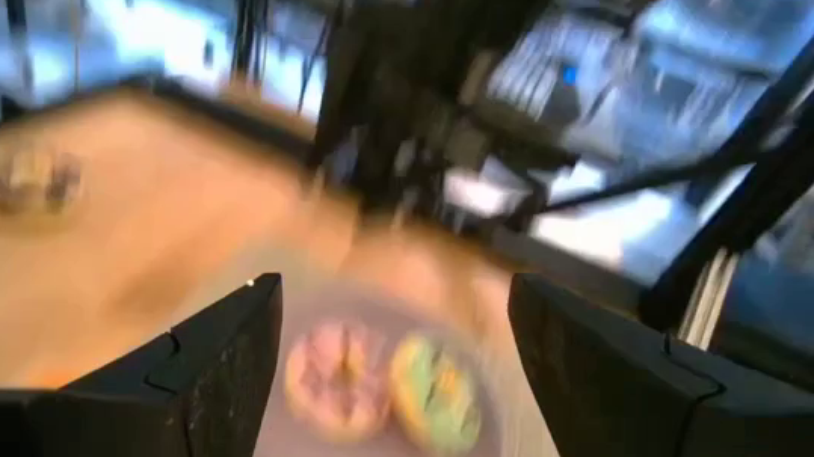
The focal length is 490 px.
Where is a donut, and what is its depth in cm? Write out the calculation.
Position in the image: (336, 377)
Edges: (286, 380), (385, 380)
Span in the image = 385 − 286 = 99 px
True span ≈ 7.4 cm
Distance from the camera = focal length × true span / span in the image = 490 × 7.4 / 99 = 36.6 cm
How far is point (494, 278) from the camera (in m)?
0.590
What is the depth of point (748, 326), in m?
0.647
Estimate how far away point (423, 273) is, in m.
0.557
